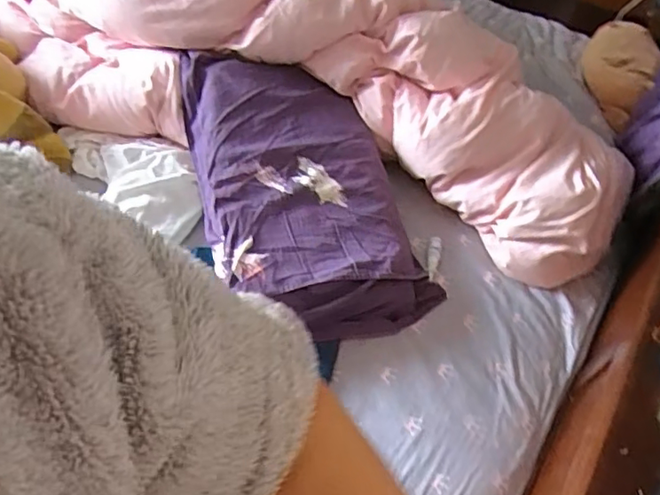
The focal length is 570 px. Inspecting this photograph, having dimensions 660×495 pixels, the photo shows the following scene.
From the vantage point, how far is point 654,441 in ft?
2.501

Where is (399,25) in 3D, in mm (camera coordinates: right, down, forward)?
(139, -445, 1140)

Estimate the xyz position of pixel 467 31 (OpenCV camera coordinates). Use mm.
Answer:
(278, -440, 1161)

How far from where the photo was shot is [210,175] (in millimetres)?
1091

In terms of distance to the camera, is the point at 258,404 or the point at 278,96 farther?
the point at 278,96

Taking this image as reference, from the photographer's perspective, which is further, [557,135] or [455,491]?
[557,135]

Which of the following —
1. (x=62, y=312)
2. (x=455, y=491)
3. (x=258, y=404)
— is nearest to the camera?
(x=62, y=312)

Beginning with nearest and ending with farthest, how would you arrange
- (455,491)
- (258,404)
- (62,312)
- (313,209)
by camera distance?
1. (62,312)
2. (258,404)
3. (455,491)
4. (313,209)

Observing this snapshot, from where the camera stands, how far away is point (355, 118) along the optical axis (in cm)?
122.9

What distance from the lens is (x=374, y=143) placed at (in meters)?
1.232

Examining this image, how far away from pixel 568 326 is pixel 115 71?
1.042m

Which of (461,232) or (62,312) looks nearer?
(62,312)

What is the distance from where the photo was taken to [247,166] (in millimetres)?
1111

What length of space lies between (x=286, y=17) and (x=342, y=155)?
0.977 ft

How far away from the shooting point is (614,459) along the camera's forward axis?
744 mm

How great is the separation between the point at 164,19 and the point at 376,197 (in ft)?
1.805

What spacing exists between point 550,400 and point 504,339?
0.129m

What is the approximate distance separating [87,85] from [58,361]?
1.114m

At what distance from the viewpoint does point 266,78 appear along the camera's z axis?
1.180 metres

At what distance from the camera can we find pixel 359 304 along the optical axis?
1034 mm

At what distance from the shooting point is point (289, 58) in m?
1.183

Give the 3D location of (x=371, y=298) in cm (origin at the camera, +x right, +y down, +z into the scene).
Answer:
(7.4, 9.0, 103.4)

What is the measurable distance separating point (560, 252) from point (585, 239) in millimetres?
53
